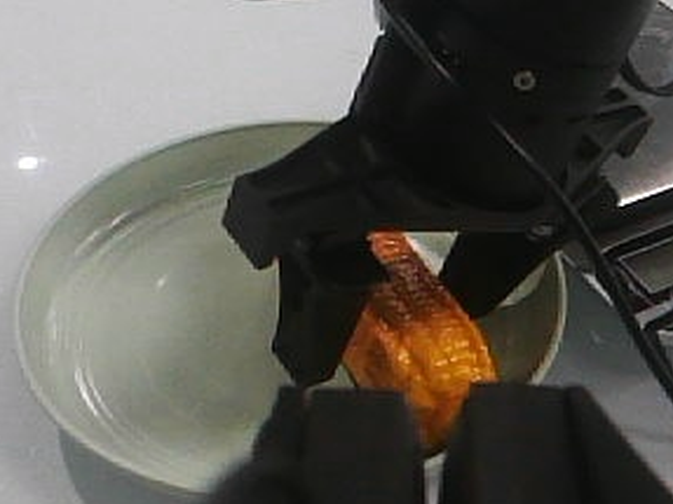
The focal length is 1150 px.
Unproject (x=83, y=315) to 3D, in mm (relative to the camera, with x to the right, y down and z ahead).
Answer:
(-92, 23, 432)

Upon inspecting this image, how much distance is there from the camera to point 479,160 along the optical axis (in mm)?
323

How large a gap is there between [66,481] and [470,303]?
148 mm

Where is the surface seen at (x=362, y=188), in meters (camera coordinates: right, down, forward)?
(0.007, -0.018, 0.322)

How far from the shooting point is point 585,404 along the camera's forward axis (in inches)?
4.08

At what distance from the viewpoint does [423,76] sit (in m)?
0.32

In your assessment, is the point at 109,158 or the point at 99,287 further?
the point at 109,158

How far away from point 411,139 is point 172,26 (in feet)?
1.06

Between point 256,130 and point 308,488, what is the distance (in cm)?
41.1

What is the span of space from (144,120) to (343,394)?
1.517 feet

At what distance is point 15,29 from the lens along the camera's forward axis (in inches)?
24.34

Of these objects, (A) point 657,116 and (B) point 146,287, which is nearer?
(B) point 146,287

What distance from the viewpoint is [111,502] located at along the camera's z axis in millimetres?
385

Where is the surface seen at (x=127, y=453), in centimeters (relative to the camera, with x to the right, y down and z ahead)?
(-6.7, 6.5, 38.6)

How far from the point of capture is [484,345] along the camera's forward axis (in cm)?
38.6

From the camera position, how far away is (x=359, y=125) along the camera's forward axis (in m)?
0.34

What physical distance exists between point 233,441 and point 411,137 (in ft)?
0.42

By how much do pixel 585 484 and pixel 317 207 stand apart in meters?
0.23

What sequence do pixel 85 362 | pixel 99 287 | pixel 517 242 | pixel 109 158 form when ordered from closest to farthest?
pixel 517 242
pixel 85 362
pixel 99 287
pixel 109 158

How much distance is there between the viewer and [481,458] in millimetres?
98

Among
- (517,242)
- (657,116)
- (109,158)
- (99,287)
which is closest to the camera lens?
(517,242)

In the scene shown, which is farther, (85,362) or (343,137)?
(85,362)

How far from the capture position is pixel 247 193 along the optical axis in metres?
0.33
